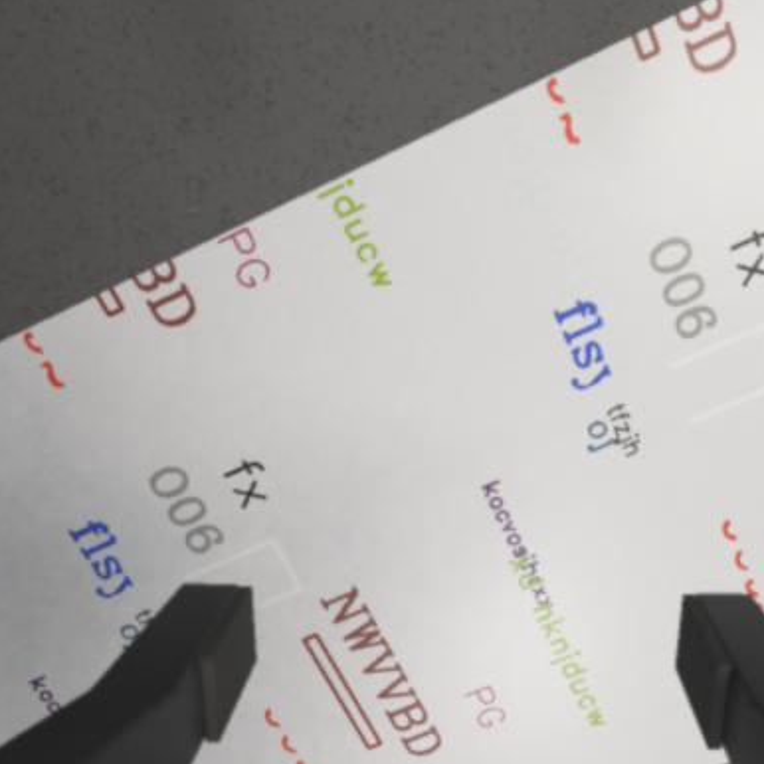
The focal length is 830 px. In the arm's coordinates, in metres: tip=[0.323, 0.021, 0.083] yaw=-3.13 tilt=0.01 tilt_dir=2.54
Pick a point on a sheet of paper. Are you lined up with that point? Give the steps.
Sheet of paper: at (458, 470)
Where the gripper would land: (467, 427)
Error right in the picture ≈ -0.002 m
Error up in the picture ≈ -0.012 m
Picture right, in the arm's axes = (cos(yaw), sin(yaw)) = (cos(-3.13), sin(-3.13)) = (-1.000, -0.012)
Picture up, in the arm's axes = (-sin(yaw), cos(yaw)) = (0.012, -1.000)
Move = error right · picture right + error up · picture up = -0.002 · (-1.000, -0.012) + (-0.012) · (0.012, -1.000) = (0.002, 0.012) m
New position = tip + move = (0.323, 0.021) + (0.002, 0.012) = (0.325, 0.033) m
Distance to move = √(0.002² + 0.012²) = 0.012 m
Lined up (within 0.02 m)? 0.012 < 0.02, so yes
